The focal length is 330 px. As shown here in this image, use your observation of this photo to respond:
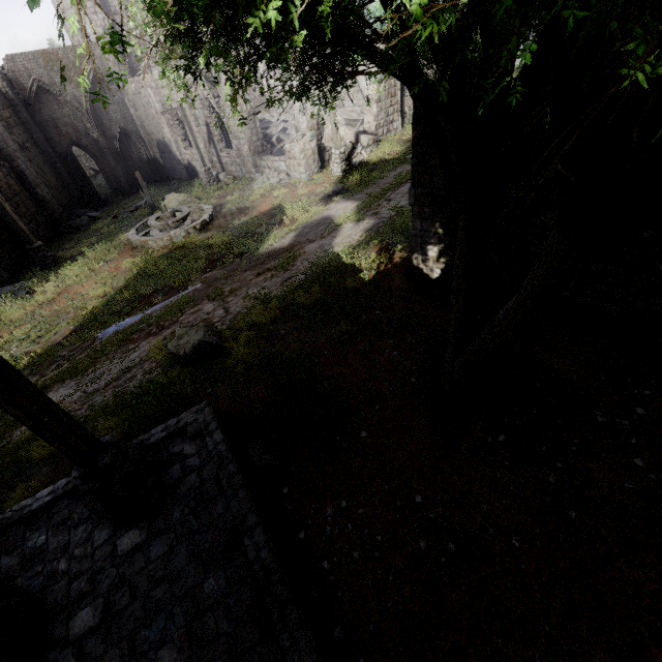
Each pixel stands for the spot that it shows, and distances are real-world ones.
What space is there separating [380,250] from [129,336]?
856cm

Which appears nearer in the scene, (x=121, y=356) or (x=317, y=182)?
(x=121, y=356)

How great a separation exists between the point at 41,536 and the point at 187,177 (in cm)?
2874

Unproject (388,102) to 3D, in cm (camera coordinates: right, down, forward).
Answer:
(371, -1474, 2139)

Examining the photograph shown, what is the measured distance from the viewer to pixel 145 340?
393 inches

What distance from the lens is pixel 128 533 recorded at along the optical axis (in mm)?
5055

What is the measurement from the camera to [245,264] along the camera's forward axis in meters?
12.3

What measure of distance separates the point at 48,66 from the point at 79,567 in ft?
107

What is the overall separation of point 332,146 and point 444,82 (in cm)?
2090

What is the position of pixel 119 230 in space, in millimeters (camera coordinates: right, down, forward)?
(-12272, -5851, 19203)

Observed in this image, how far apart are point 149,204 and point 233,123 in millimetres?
7028

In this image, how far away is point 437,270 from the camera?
29.5ft

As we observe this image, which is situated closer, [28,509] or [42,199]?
[28,509]

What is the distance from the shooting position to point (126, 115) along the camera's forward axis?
1091 inches

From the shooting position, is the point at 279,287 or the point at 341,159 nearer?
the point at 279,287

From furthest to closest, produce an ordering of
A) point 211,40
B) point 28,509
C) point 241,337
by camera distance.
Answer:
point 241,337, point 28,509, point 211,40

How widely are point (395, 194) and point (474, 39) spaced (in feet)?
37.0

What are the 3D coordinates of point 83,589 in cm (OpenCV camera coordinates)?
(-346, 361, 462)

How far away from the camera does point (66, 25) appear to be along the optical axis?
1049 inches

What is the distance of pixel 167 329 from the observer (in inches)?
402

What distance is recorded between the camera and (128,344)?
999 cm

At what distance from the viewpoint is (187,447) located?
6086 mm

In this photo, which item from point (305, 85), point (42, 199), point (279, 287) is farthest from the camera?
point (42, 199)
